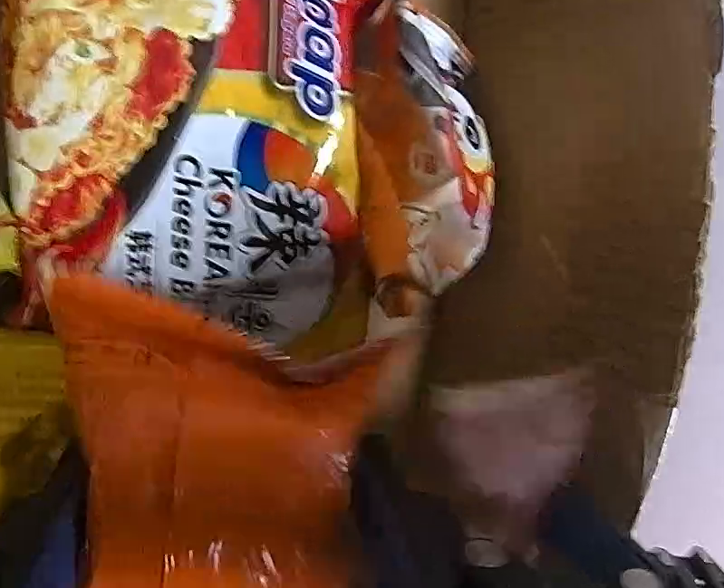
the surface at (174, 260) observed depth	130 millimeters
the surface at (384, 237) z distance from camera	150 millimeters
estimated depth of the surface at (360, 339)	161 millimeters
